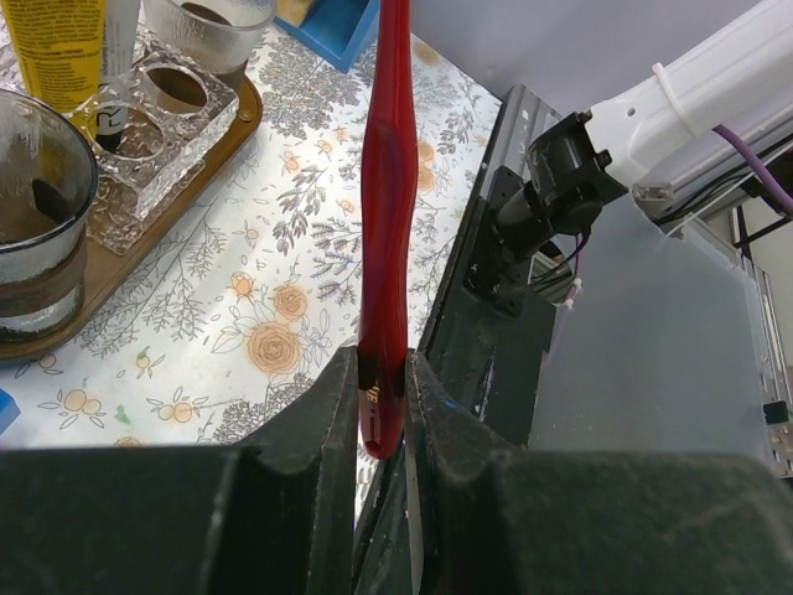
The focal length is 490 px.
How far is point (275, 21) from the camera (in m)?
0.508
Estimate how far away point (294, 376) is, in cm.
35.9
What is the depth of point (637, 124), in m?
0.386
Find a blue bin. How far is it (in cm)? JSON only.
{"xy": [340, 27], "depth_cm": 53.8}
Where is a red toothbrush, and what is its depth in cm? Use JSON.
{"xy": [389, 160], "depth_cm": 10.9}
